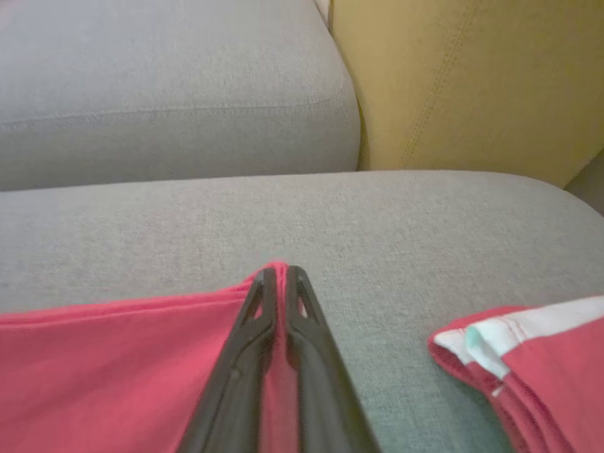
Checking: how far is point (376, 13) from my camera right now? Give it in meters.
0.426 m.
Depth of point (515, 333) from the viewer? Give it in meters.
0.122 m.
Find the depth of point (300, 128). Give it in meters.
0.413 m.
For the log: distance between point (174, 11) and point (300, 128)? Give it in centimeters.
26.5 cm.
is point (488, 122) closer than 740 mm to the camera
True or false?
True.
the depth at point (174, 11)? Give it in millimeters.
462 mm.
